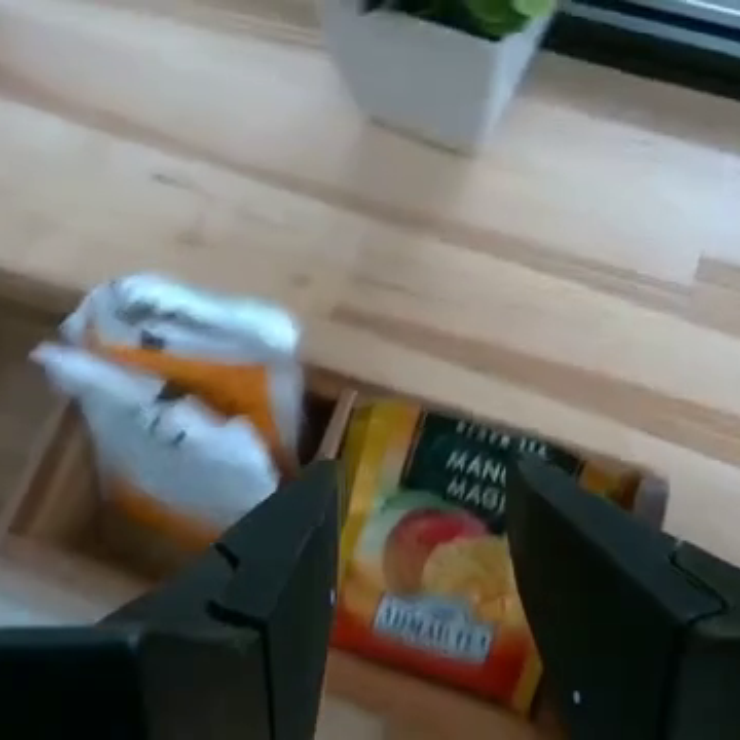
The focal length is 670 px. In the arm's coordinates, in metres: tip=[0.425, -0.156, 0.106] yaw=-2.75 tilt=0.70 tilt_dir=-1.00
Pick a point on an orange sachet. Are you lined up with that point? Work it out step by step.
Orange sachet: at (418, 566)
Spot straight below the gripper: (443, 526)
Error right in the picture ≈ -0.007 m
Error up in the picture ≈ -0.010 m
Picture right, in the arm's axes = (cos(yaw), sin(yaw)) = (cos(-2.75), sin(-2.75)) = (-0.924, -0.382)
Picture up, in the arm's axes = (-sin(yaw), cos(yaw)) = (0.382, -0.924)
Move = error right × picture right + error up × picture up = -0.007 × (-0.924, -0.382) + (-0.010) × (0.382, -0.924) = (0.003, 0.012) m
New position = tip + move = (0.425, -0.156) + (0.003, 0.012) = (0.428, -0.144) m
Length of the move = √(0.003² + 0.012²) = 0.012 m
Lined up (within 0.02 m)? 0.012 < 0.02, so yes
